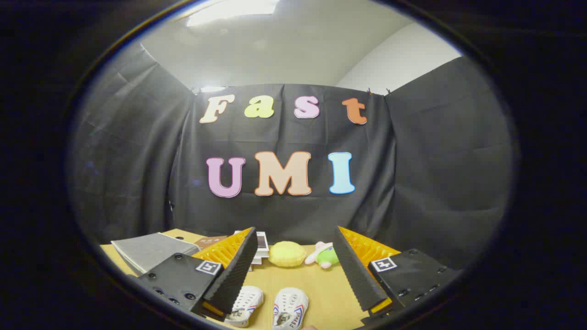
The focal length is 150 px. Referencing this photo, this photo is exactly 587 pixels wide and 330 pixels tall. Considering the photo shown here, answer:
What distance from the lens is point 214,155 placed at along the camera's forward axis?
1.013m

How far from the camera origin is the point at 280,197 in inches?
37.84

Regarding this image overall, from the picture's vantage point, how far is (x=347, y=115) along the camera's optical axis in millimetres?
1093

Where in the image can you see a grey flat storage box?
(149, 250)

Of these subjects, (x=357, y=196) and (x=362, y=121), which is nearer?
(x=357, y=196)

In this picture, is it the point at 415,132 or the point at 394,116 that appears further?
the point at 394,116

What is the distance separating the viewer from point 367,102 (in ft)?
3.712

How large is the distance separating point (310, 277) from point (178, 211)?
3.506 feet

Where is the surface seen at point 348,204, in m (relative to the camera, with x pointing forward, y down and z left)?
(0.941, 0.255, -0.342)

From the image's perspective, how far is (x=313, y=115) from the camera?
1089 millimetres

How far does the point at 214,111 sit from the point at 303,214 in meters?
1.217

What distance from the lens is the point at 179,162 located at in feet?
3.085

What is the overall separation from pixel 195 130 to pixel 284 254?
1236mm

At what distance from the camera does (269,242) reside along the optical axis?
883mm

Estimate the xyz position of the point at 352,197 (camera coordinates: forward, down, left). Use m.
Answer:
(0.955, 0.205, -0.374)

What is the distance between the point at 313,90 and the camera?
114.9cm

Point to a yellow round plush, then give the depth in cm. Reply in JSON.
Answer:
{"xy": [287, 254], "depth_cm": 51.6}

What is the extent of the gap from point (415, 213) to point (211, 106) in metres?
1.885
